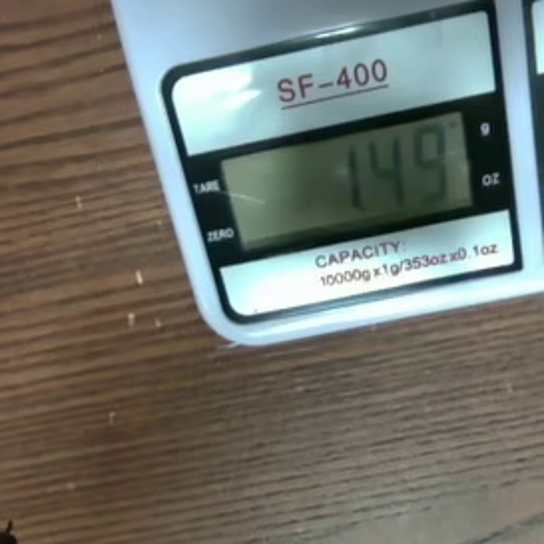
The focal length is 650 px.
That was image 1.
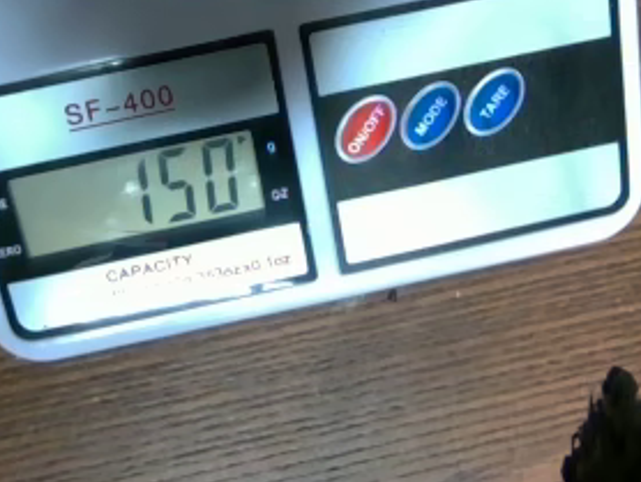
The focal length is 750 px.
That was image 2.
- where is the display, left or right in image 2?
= left
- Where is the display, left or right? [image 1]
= right
